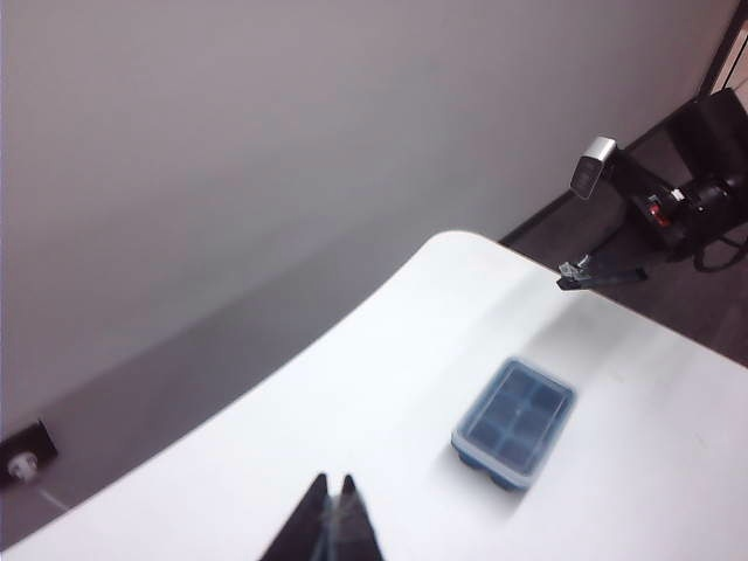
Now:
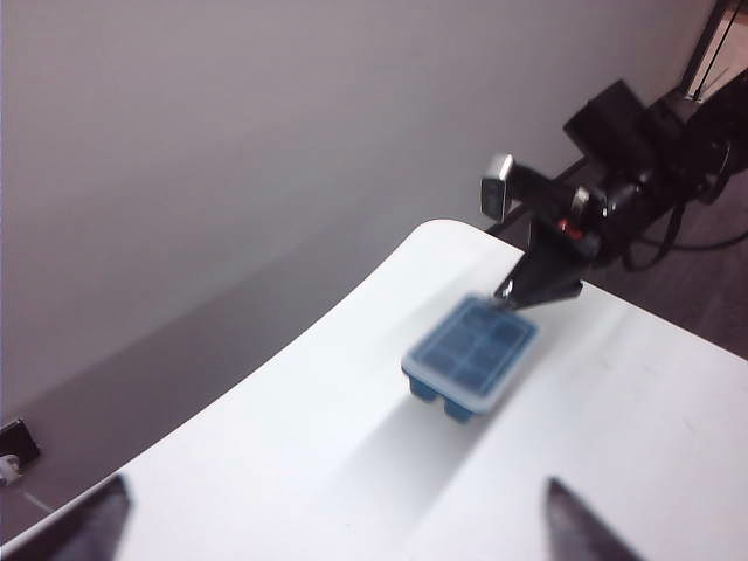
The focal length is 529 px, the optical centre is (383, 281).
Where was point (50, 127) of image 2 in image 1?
[75, 137]
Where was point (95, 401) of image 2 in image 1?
[111, 403]
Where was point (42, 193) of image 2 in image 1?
[66, 200]
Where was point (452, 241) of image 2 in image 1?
[464, 252]
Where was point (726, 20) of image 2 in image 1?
[745, 30]
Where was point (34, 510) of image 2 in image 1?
[50, 507]
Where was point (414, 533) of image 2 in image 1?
[421, 542]
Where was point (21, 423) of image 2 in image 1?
[40, 424]
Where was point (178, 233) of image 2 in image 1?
[195, 240]
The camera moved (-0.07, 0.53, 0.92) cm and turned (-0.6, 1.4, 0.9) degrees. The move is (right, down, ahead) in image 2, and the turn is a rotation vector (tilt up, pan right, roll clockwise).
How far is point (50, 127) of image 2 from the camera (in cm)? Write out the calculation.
In image 1: (75, 137)
Lens distortion: small
With the camera's turn undone = (75, 137) rotated by (0.6, -1.4, -0.9) degrees = (54, 134)
Parallax in y = 134 − 127 = 7 px, too small to triangulate
Estimated depth ≈ 60.2 cm
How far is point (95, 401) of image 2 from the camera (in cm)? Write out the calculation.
In image 1: (111, 403)
Lens distortion: small
With the camera's turn undone = (111, 403) rotated by (0.6, -1.4, -0.9) degrees = (97, 403)
Parallax in x = 97 − 95 = 2 px, too small to triangulate
Estimated depth ≈ 83.9 cm
